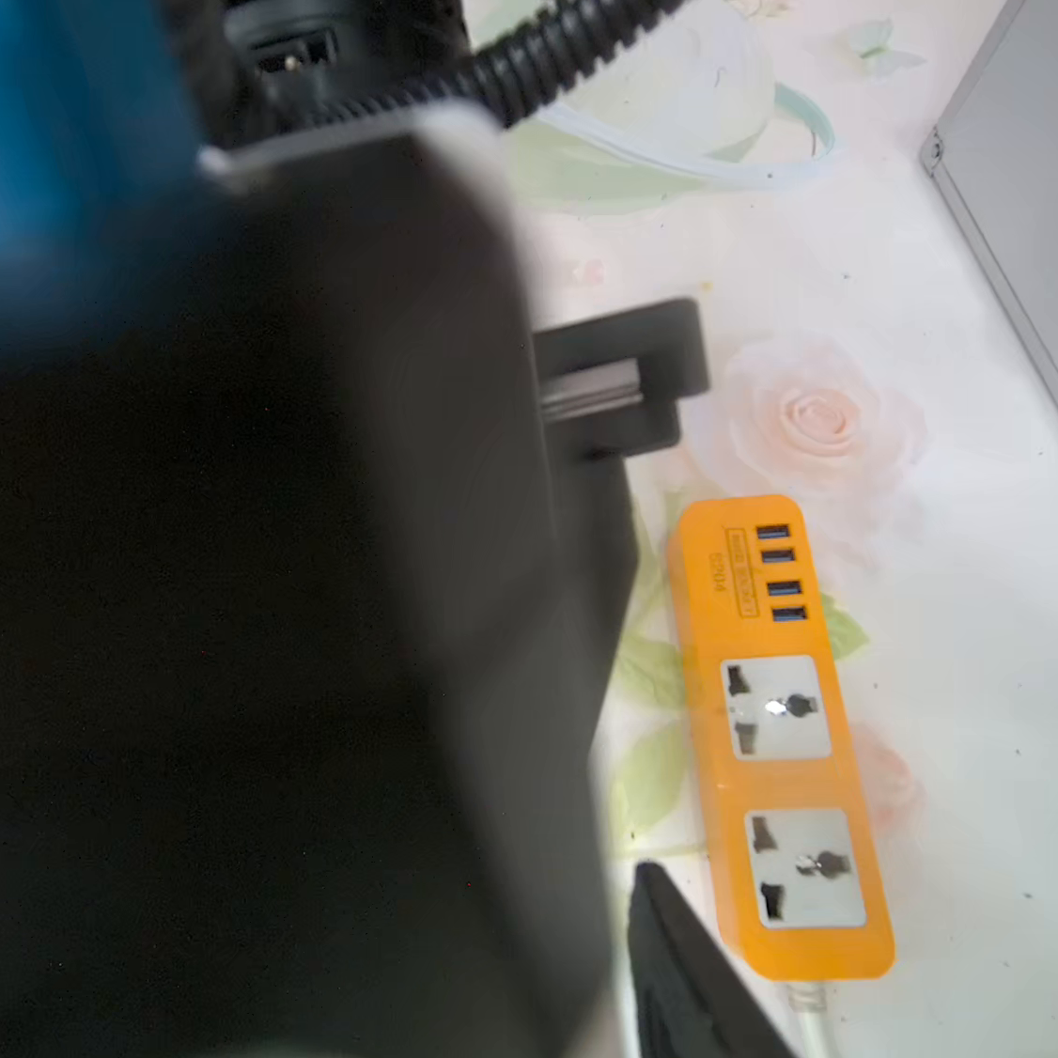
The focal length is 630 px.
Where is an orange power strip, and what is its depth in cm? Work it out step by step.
Pixel: (794, 863)
Edges: (696, 759), (847, 727)
Apparent size = √((847 − 696)² + (759 − 727)²) = 154 px
Actual size ≈ 5.4 cm
Depth = focal length × actual size ÷ apparent size = 630 × 5.4 ÷ 154 = 22.1 cm
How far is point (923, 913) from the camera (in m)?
0.231
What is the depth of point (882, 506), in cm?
28.0
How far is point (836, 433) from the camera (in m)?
0.293
